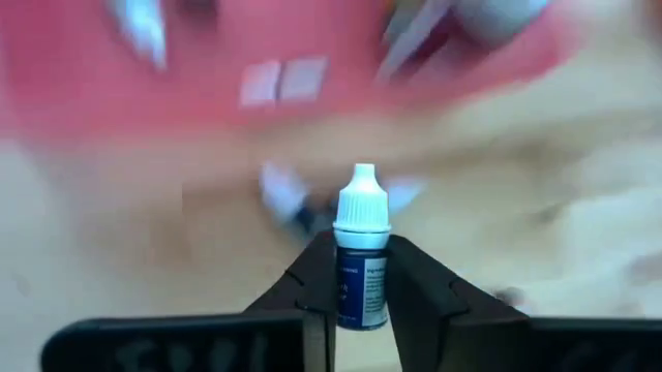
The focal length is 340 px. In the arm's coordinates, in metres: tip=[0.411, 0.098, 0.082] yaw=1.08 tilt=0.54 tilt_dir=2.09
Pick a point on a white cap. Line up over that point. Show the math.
White cap: at (362, 226)
Spot straight below the gripper: (315, 238)
Offset right in the image: about -0.008 m (as if seen from straight overhead; perspective puts the point's pixel right of the landing spot)
Offset up in the image: about 0.007 m
Image right, in the arm's axes = (cos(yaw), sin(yaw)) = (cos(1.08), sin(1.08)) = (0.471, 0.882)
Image up, in the arm's axes = (-sin(yaw), cos(yaw)) = (-0.882, 0.471)
Move = offset right * image right + offset up * image up = -0.008 * (0.471, 0.882) + 0.007 * (-0.882, 0.471) = (-0.010, -0.004) m
New position = tip + move = (0.411, 0.098) + (-0.010, -0.004) = (0.401, 0.094) m
Distance to move = sqrt((-0.010)^2 + (-0.004)^2) = 0.011 m
Already lined up (within 0.02 m)? 0.011 < 0.02, so yes
